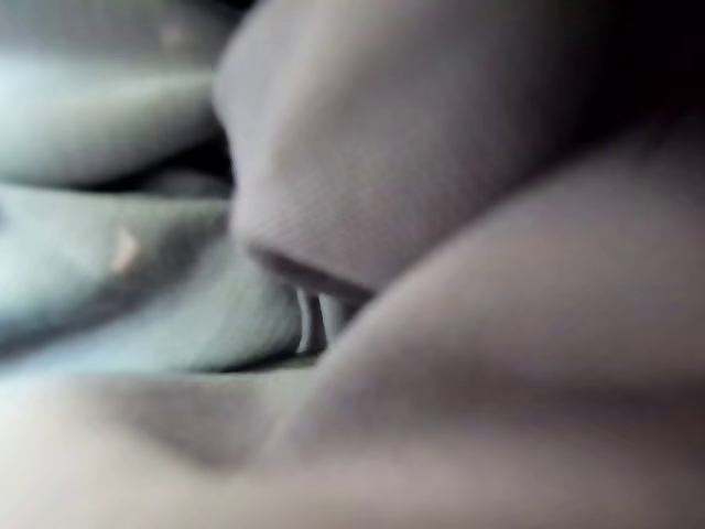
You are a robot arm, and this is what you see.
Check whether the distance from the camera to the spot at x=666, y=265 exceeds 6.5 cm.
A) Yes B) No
B) No
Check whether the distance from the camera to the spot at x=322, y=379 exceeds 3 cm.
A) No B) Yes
B) Yes
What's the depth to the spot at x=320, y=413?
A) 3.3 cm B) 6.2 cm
B) 6.2 cm
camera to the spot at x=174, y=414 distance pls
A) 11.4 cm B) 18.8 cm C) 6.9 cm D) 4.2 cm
C) 6.9 cm
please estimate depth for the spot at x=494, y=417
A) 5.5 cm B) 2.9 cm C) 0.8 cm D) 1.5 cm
A) 5.5 cm
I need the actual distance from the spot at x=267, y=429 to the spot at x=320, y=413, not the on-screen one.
1.2 cm
